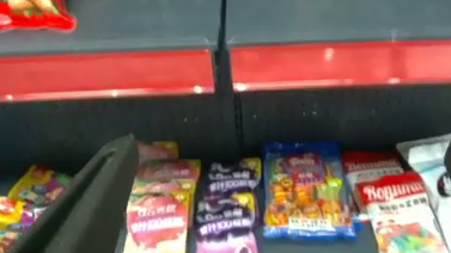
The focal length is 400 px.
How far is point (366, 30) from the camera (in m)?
0.384
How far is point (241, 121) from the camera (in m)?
0.788
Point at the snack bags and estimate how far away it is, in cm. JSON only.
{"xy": [296, 191], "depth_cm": 72.8}
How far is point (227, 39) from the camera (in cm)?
37.5
